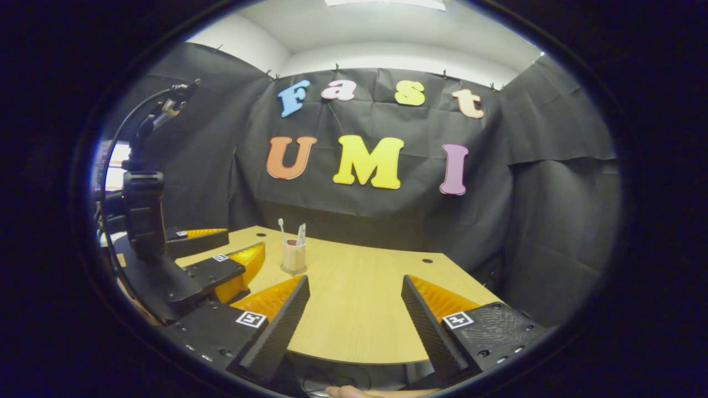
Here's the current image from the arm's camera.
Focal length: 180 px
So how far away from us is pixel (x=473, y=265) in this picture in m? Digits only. 0.776
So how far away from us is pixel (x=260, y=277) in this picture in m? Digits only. 0.438
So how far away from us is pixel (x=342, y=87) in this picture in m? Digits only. 0.947
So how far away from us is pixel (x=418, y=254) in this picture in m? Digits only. 0.810
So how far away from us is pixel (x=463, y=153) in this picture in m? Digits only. 0.783
